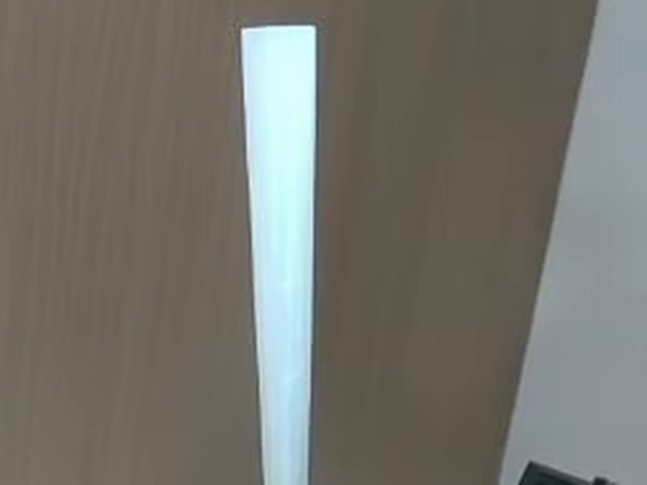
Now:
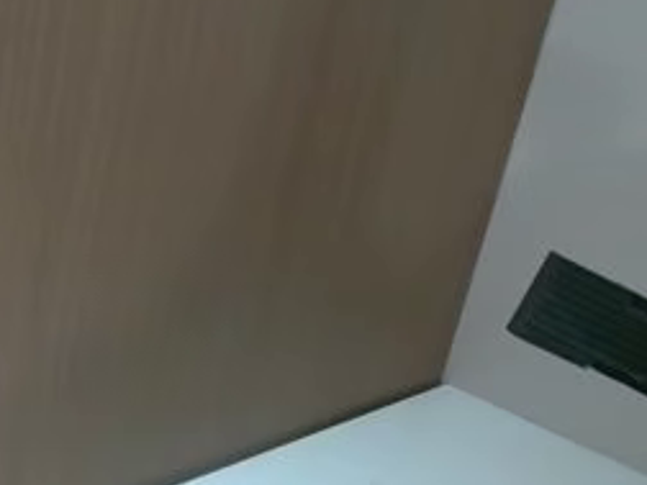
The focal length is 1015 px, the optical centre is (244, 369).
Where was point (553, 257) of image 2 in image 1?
[531, 467]
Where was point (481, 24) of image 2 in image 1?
[498, 180]
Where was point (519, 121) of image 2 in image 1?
[546, 263]
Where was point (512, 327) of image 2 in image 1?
out of view
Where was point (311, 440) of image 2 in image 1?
out of view
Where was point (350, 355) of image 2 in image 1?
out of view
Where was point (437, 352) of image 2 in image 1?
out of view
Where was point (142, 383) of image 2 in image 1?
out of view
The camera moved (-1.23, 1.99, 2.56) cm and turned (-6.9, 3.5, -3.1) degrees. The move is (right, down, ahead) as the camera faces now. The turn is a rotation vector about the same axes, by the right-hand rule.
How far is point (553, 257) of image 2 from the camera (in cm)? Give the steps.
Same point in image 1: (531, 467)
Lens distortion: small
Without the rotation = (531, 467) rotated by (6.9, -3.5, 3.1) degrees = (461, 357)
Disparity in y = 357 - 257 = 100 px
Pixels from centre = 357 - 369 = -12 px
Depth = (focal length * move down - pixels from centre * move ahead) / disparity = (1015 * 1.99 - (-12) * 2.56) / 100 = (2019.85 - (-30.72)) / 100 = 2050.57 / 100 = 20.5 cm
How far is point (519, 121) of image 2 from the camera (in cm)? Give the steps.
Same point in image 1: (546, 263)
Lens distortion: small
Without the rotation = (546, 263) rotated by (6.9, -3.5, 3.1) degrees = (493, 155)
Disparity in y = 155 - 121 = 34 px
Pixels from centre = 155 - 369 = -214 px
Depth = (focal length * move down - pixels from centre * move ahead) / disparity = (1015 * 1.99 - (-214) * 2.56) / 34 = (2019.85 - (-547.84)) / 34 = 2567.69 / 34 = 75.5 cm
